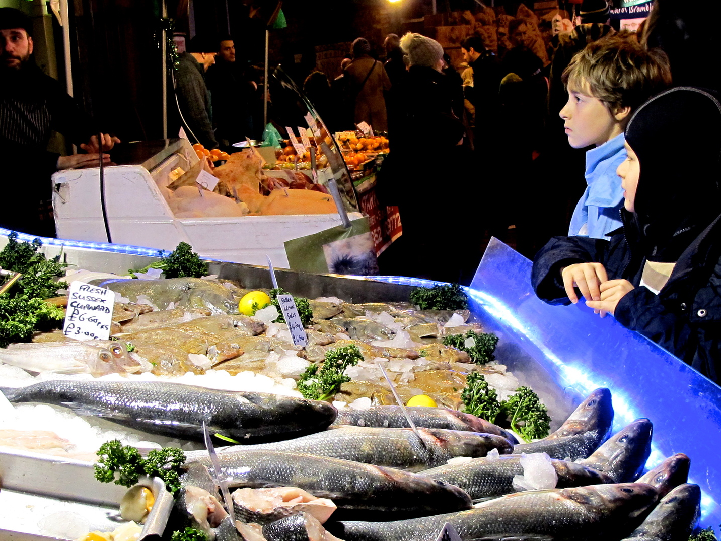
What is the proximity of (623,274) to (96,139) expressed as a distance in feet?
13.7

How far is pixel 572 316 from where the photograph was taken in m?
3.78

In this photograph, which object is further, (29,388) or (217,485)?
(29,388)

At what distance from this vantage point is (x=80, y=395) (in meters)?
3.12

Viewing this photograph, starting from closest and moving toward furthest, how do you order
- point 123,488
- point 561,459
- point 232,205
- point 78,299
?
1. point 123,488
2. point 561,459
3. point 78,299
4. point 232,205

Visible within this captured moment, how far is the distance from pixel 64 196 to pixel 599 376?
166 inches

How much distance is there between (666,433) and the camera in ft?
9.63

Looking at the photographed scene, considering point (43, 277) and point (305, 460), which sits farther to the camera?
point (43, 277)

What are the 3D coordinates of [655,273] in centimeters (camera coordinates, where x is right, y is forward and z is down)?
(111, 327, 2)

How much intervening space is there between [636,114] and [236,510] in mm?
1978

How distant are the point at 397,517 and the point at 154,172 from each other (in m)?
4.64

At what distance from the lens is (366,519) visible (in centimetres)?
260

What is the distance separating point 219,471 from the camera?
254 cm

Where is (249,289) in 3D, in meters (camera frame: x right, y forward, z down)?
(-0.71, 5.36, 0.13)

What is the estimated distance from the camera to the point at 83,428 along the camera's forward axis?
3033mm

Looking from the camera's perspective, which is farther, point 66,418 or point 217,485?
point 66,418

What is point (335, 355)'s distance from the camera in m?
3.87

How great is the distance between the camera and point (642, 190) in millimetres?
3180

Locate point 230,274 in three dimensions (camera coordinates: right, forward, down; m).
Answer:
(-0.83, 5.41, 0.03)

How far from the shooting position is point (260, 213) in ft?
21.8

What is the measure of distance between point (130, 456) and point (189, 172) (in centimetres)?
517

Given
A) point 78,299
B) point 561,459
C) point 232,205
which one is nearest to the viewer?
point 561,459

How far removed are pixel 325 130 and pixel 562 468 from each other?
179 inches
